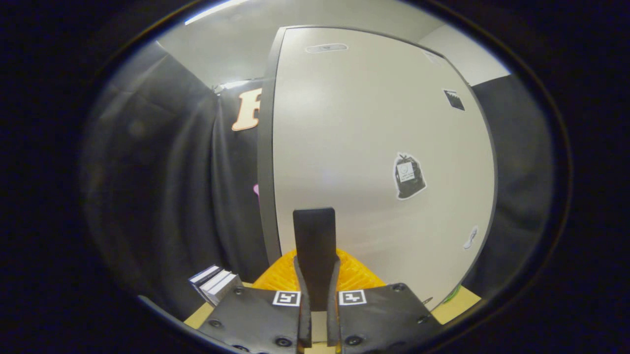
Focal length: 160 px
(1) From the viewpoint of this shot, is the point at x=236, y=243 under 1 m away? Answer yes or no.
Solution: Yes
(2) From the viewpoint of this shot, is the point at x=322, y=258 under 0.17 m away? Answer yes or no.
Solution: Yes
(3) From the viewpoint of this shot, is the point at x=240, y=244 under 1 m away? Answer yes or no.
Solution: Yes
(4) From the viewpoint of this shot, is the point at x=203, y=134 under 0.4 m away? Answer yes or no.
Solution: No
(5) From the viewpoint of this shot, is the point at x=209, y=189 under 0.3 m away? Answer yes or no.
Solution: No
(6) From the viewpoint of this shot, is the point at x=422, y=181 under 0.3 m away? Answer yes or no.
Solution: Yes
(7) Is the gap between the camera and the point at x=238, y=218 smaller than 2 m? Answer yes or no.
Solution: Yes
